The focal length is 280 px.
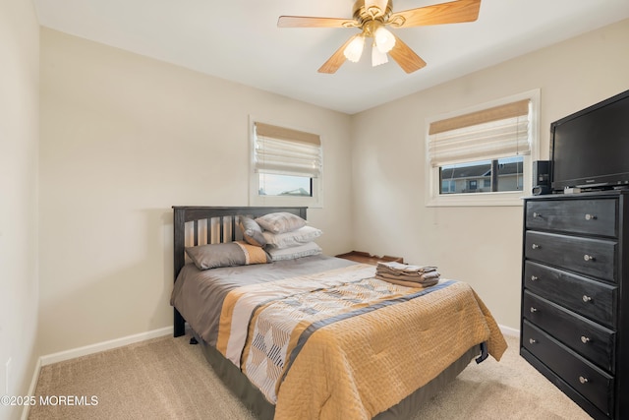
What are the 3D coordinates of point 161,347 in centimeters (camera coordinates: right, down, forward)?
(-131, 118, 241)

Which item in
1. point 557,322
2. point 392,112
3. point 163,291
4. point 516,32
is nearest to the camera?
point 557,322

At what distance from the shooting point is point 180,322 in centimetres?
264

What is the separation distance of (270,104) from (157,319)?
2554 mm

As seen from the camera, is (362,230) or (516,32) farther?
(362,230)

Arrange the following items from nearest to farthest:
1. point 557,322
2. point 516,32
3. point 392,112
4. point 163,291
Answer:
point 557,322
point 516,32
point 163,291
point 392,112

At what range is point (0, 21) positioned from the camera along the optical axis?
1.23m

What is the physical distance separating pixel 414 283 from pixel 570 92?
208 centimetres

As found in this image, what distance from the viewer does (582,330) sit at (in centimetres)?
167

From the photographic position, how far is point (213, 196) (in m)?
2.95

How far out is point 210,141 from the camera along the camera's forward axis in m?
2.93

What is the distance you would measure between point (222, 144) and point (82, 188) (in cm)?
127

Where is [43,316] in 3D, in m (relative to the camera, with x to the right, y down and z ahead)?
(-2.04, 0.80, 2.13)

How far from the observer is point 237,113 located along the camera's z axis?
122 inches

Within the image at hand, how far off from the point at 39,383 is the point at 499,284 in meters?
3.76

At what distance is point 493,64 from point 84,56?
362 cm

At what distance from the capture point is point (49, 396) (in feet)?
5.86

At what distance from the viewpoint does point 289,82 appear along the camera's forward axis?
3080 millimetres

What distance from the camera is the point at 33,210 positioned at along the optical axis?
1.95 metres

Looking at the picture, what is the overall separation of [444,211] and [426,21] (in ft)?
6.56

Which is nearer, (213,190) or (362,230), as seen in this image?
(213,190)

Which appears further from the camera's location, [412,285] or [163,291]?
[163,291]

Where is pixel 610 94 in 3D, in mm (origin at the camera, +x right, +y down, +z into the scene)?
(2222, -862, 2117)
